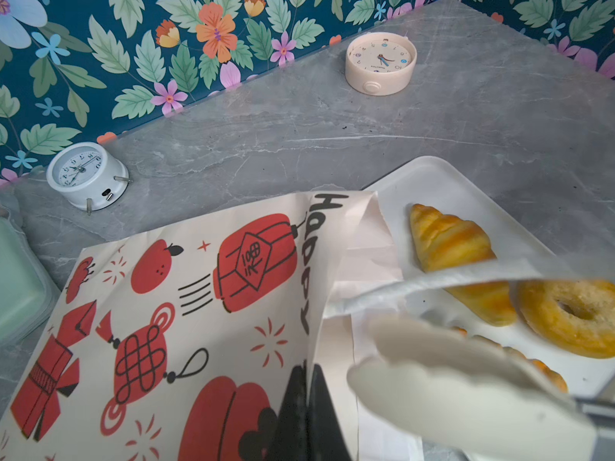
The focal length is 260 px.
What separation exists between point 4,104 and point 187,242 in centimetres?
41.4

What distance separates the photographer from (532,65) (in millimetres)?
479

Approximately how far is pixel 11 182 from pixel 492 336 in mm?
740

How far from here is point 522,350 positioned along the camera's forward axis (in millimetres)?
264

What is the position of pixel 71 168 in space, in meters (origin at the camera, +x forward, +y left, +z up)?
(0.368, 0.335, 0.082)

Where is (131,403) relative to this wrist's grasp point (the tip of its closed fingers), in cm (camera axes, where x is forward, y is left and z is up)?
(7.9, 11.8, -5.7)

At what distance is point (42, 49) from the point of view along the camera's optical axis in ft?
1.194

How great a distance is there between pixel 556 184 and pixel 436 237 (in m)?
0.227

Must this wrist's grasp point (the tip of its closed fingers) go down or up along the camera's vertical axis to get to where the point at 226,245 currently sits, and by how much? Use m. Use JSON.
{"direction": "up", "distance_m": 0.042}

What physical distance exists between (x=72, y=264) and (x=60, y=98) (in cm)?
25.7

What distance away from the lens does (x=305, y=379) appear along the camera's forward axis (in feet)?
0.274

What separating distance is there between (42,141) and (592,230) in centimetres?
82.1

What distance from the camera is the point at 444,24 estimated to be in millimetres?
563

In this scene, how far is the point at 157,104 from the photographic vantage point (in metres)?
0.485

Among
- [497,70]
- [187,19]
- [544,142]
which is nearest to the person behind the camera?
[544,142]

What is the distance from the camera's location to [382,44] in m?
0.488

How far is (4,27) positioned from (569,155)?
31.09 inches

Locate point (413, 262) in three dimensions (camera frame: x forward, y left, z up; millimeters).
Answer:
(312, -128, -37)

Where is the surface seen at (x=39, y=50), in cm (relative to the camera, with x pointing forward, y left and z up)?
(36.3, 37.3, 23.6)

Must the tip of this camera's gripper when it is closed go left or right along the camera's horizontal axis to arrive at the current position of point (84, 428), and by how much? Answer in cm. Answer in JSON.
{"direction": "left", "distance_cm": 15.6}

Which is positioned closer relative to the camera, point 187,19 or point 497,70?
point 187,19

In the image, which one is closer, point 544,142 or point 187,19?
point 544,142

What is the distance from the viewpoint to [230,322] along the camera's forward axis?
15.0 centimetres

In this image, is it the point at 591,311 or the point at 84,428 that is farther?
the point at 591,311

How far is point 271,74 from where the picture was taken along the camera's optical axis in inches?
20.40

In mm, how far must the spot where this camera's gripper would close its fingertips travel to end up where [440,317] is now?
243

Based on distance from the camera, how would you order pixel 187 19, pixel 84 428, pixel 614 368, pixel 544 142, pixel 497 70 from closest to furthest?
pixel 84 428, pixel 614 368, pixel 544 142, pixel 187 19, pixel 497 70
